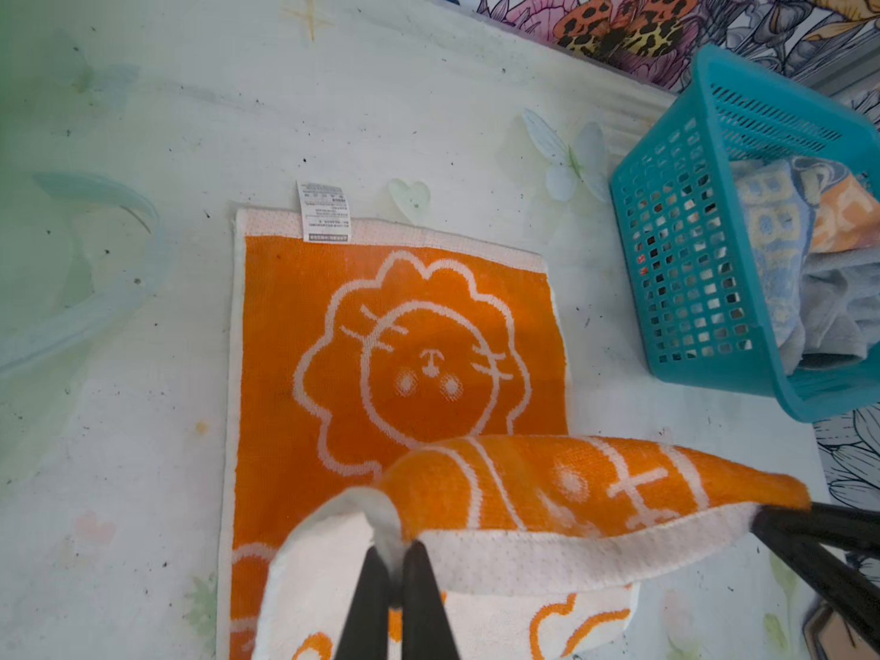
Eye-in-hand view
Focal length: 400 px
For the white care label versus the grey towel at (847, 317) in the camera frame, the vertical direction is up.
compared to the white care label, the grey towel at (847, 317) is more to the right in this shot.
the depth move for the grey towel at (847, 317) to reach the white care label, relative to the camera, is closer
